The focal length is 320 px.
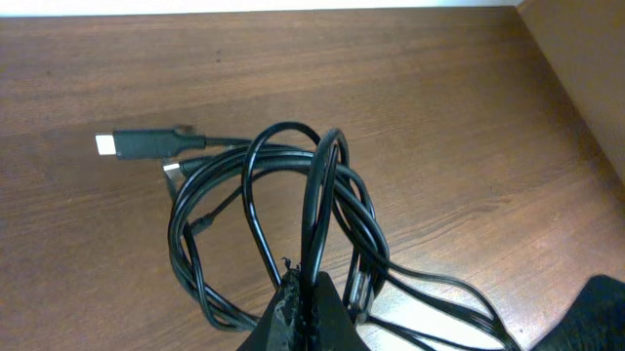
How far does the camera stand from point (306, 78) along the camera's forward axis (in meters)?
0.480

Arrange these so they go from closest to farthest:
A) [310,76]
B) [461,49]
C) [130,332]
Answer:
[130,332], [310,76], [461,49]

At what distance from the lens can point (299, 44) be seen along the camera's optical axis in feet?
1.632

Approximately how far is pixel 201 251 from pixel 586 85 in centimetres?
88.6

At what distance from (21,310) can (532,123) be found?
0.840m

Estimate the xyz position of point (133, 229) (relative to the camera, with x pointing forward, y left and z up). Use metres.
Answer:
(0.332, 0.189, -0.056)

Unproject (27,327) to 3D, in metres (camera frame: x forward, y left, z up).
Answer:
(0.278, 0.251, -0.133)

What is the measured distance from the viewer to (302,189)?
416mm

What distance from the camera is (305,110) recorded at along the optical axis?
45.9cm

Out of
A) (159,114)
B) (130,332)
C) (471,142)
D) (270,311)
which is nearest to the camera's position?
(270,311)

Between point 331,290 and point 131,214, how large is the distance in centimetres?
32.4

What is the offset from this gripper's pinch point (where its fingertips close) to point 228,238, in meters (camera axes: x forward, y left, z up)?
(0.267, 0.096, -0.038)

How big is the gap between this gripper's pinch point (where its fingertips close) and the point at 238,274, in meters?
0.282

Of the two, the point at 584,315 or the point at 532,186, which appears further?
the point at 532,186

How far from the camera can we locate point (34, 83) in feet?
1.129

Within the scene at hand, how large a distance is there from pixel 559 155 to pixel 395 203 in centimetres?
44.1

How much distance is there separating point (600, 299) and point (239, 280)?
30.5 cm

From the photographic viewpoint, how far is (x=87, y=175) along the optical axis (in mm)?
333

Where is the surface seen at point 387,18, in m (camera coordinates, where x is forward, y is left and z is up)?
(0.597, -0.140, 0.300)

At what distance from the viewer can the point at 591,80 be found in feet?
2.334

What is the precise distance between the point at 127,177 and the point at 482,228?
509 mm

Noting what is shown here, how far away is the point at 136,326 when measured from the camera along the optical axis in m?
0.305

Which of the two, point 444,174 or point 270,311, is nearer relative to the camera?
point 270,311

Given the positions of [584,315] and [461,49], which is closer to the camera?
[584,315]

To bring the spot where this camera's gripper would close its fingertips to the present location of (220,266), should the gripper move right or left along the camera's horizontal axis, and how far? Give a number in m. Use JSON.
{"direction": "left", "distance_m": 0.102}

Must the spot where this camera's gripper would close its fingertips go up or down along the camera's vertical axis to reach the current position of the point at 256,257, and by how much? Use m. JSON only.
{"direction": "down", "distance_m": 0.061}

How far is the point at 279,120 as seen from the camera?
1.442ft
